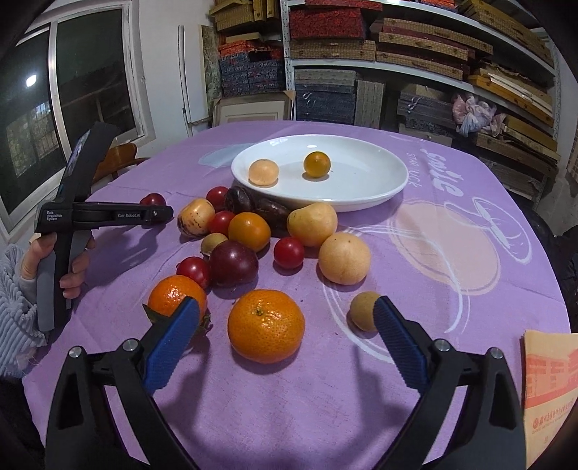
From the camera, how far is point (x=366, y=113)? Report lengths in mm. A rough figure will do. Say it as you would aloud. one thousand one hundred fifty-six millimetres
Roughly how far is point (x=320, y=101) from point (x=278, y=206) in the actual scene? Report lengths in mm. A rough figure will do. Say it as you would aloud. one thousand three hundred twenty-eight millimetres
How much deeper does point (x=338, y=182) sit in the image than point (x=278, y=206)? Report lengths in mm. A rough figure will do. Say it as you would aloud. eighty-six millimetres
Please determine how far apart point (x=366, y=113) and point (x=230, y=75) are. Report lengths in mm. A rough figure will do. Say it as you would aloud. one thousand sixty-five millimetres
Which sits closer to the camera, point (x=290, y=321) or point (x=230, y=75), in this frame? point (x=290, y=321)
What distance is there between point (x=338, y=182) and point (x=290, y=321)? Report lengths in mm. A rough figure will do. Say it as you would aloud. two hundred thirty millimetres
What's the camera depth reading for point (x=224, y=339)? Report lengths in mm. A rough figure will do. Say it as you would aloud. one hundred forty-six millimetres
